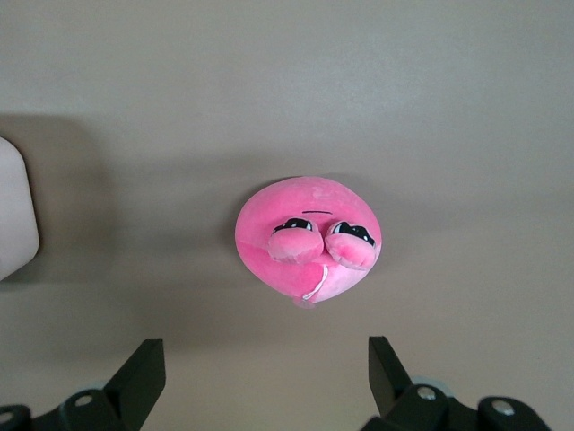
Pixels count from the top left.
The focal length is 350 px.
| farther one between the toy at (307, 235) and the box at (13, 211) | box |
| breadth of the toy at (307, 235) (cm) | 16 |
